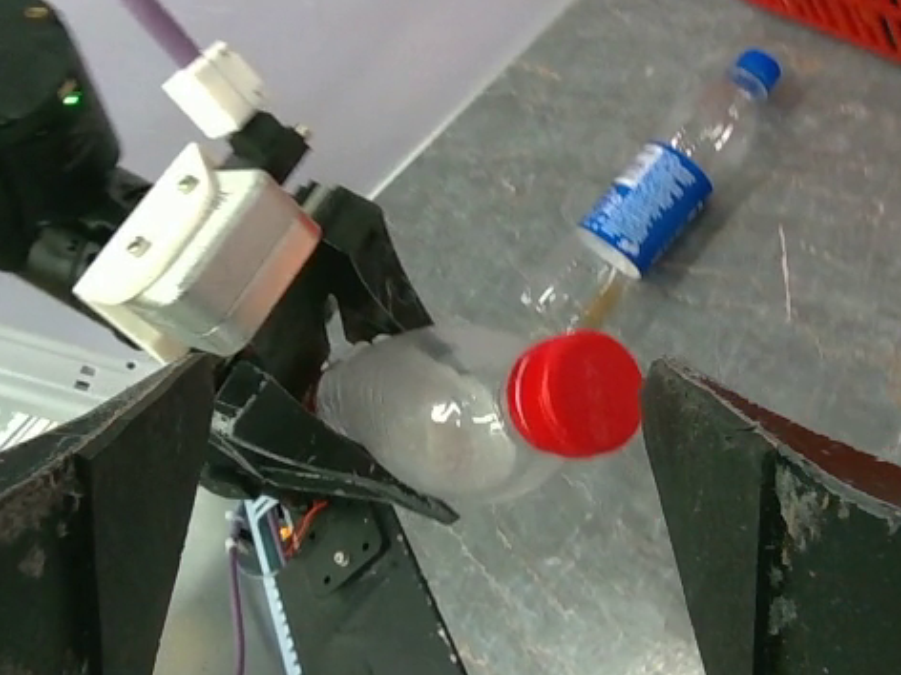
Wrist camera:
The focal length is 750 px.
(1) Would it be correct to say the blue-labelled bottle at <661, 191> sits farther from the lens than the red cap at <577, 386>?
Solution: Yes
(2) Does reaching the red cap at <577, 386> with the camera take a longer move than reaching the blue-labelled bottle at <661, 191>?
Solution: No
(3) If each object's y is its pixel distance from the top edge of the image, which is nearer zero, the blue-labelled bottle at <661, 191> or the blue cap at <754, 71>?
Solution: The blue cap
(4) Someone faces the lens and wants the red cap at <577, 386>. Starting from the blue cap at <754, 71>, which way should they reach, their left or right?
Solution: Right
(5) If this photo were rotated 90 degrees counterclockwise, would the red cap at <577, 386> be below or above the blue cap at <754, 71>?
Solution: Below
